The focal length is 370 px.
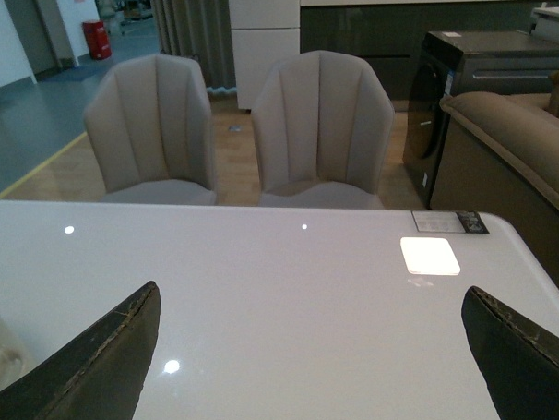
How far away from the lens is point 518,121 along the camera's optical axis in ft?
4.054

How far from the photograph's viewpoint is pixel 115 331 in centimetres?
7.8

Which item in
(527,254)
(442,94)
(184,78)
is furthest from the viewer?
(442,94)

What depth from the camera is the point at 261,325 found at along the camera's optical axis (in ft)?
1.745

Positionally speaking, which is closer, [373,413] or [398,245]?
[373,413]

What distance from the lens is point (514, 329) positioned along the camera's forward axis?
0.263ft

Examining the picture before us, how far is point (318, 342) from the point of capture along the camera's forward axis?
0.505 metres

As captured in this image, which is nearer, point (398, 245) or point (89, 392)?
point (89, 392)

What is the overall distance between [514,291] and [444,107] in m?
1.317

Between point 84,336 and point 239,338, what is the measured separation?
1.508ft

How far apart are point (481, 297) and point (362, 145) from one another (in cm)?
115.0

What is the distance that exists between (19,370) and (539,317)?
26.56 inches

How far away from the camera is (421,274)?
2.040 ft

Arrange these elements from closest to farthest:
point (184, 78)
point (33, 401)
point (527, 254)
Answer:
point (33, 401) < point (527, 254) < point (184, 78)

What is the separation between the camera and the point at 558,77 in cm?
141.3

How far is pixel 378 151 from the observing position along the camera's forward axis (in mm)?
1170

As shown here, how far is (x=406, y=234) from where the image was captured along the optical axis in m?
0.721

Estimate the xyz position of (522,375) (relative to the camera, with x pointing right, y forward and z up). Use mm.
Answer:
(53, 78, -36)

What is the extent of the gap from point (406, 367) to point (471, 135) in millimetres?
1300

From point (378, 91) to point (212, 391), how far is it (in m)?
0.969

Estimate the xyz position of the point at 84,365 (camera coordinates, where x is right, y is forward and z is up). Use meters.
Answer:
(-0.037, 0.069, -0.029)

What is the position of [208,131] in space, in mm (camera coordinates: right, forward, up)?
(-223, 1169, 249)

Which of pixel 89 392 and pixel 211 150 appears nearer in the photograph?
pixel 89 392
